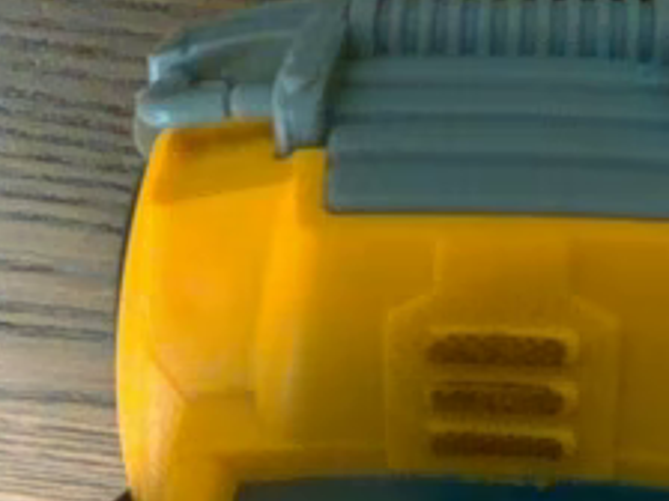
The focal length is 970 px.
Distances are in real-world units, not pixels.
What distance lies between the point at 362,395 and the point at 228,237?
15mm

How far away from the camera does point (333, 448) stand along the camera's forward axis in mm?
69

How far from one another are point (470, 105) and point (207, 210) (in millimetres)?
20

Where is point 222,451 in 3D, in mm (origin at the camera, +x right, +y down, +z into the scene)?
(-7, 14, 71)

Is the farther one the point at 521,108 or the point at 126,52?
the point at 126,52

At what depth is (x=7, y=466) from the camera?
13.8 centimetres

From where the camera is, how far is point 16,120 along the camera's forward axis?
108 mm

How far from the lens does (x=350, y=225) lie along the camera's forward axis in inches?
2.60

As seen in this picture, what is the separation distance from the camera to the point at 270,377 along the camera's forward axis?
0.227ft

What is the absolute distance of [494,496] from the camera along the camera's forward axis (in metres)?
0.068

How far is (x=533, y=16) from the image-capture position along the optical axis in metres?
0.073

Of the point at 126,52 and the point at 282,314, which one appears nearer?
the point at 282,314

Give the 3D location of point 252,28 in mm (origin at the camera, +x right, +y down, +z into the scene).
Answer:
(-6, -18, 78)

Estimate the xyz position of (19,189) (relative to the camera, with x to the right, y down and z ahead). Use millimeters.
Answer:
(-34, -7, 113)

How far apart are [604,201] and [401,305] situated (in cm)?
1.5

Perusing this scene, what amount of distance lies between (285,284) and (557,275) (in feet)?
0.060

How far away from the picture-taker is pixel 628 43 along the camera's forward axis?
7.1 cm

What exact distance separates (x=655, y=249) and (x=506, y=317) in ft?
0.036

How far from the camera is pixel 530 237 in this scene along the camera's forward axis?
6.3cm
